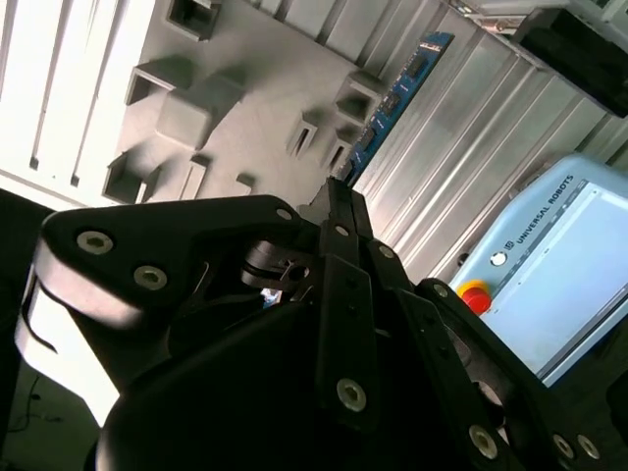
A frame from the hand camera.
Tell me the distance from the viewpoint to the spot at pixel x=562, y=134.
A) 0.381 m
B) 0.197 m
A)
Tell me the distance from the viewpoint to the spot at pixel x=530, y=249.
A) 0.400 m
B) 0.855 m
A)
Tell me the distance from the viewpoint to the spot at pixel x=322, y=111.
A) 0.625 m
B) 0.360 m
B)
